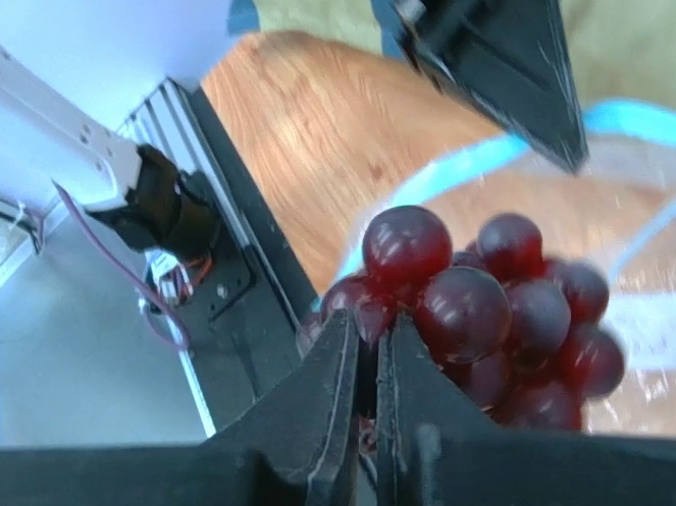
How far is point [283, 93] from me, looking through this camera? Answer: 30.4 in.
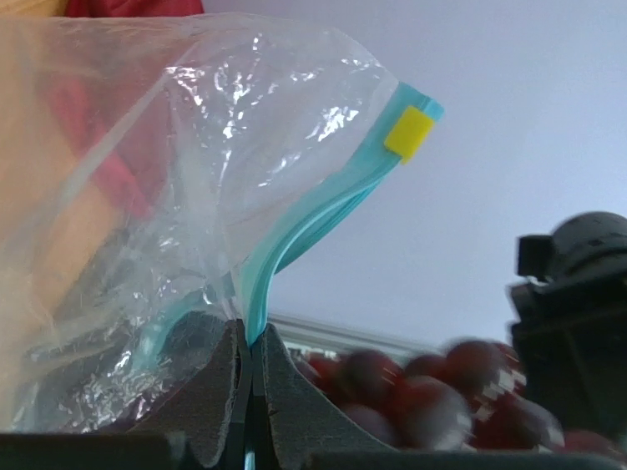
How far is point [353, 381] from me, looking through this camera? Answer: 6.9 in.
